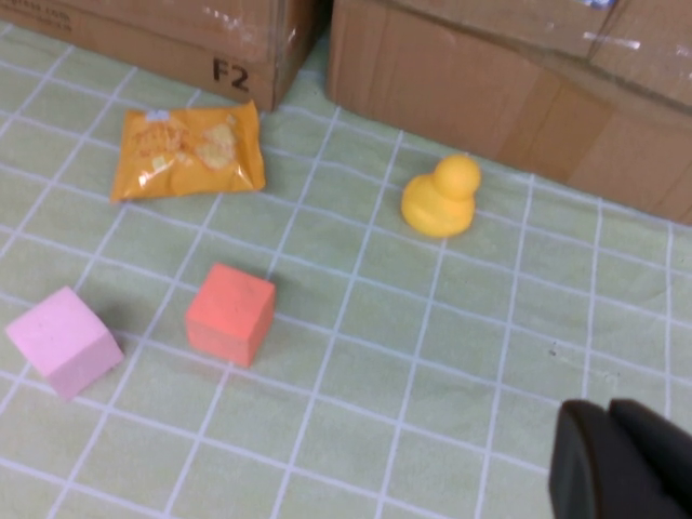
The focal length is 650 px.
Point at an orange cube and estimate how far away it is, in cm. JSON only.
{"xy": [229, 316], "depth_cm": 32.9}
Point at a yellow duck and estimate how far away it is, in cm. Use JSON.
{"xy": [438, 204], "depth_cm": 40.3}
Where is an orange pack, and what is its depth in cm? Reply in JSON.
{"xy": [193, 150], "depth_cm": 39.7}
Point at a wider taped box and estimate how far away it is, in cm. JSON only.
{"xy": [239, 49], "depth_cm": 41.7}
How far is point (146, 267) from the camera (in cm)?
37.8
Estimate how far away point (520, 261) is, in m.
0.42
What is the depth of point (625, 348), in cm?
39.3
